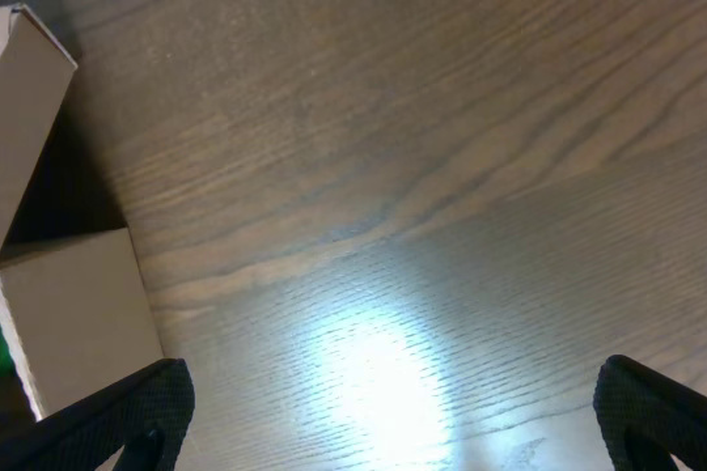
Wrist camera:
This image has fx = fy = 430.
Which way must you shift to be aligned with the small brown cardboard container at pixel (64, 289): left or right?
left

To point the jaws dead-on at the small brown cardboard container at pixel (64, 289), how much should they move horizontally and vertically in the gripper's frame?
left: 7.1 inches / down: 2.1 inches

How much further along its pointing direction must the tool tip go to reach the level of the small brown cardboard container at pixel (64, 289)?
about 4.9 inches

